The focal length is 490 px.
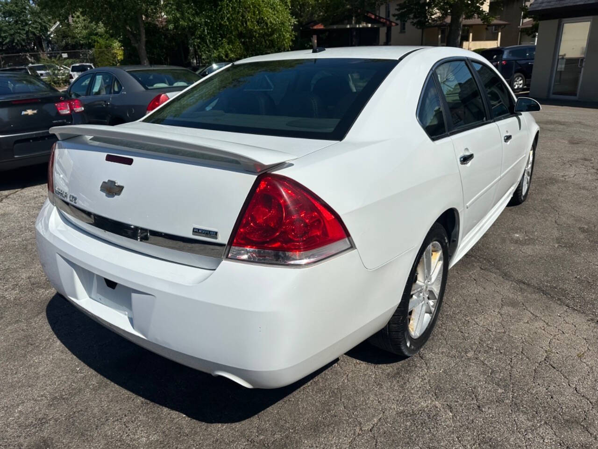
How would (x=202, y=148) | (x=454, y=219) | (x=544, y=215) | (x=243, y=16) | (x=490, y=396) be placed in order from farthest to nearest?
(x=243, y=16) → (x=544, y=215) → (x=454, y=219) → (x=490, y=396) → (x=202, y=148)

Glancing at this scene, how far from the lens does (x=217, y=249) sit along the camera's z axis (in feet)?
6.30

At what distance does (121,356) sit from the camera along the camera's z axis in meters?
2.84

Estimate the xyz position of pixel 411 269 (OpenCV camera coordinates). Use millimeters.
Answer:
(545, 218, 2387)

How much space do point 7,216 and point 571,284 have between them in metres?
5.48

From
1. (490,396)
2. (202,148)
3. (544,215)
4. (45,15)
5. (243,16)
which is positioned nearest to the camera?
(202,148)

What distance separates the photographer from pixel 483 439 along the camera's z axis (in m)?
2.18

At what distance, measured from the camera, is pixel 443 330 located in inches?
120

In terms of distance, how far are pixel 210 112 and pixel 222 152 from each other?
1.09m

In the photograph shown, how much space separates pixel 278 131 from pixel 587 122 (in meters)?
10.6

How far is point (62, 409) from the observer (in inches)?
96.0

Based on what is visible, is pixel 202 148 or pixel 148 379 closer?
pixel 202 148

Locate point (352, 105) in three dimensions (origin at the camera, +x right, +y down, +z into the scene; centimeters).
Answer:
(27, -60, 252)

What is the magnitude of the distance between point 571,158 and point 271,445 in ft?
23.4

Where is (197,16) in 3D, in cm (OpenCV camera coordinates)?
(-400, -822, 1958)

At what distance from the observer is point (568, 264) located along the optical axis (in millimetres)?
3938

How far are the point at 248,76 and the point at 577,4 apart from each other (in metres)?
14.2

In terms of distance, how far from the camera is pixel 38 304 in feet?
11.4

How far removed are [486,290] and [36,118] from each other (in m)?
5.84

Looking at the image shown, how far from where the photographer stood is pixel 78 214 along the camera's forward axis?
2.46 meters

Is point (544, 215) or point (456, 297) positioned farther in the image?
point (544, 215)

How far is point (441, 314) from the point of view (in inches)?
127

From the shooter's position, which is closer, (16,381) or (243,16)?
(16,381)
